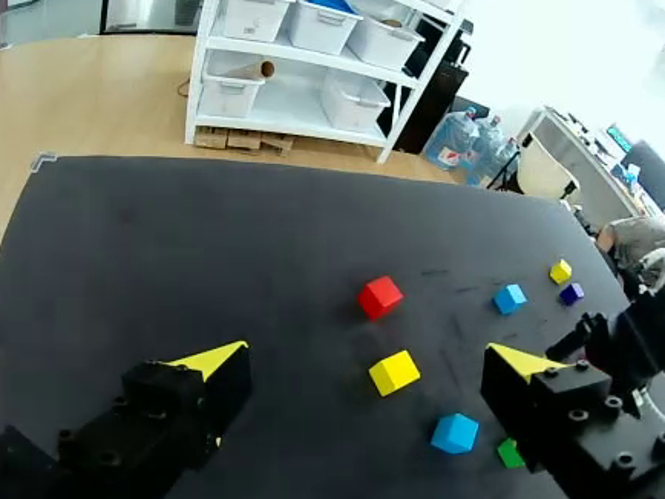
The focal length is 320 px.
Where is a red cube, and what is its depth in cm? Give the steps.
Pixel: (379, 296)
Edge pixels: (363, 307), (396, 286)
Apparent size = sqrt((396 - 363)^2 + (307 - 286)^2) = 39 px
Real size: about 3.9 cm
Distance from the camera = focal length * real size / apparent size = 320 * 3.9 / 39 = 32.0 cm
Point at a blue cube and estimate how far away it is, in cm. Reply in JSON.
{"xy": [454, 437], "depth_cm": 24.0}
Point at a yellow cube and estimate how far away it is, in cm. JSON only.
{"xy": [393, 372], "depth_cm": 26.6}
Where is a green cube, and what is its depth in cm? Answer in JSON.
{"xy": [509, 453], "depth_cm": 25.6}
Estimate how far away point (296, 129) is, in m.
1.591
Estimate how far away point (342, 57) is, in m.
1.366
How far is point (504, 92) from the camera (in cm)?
234.5
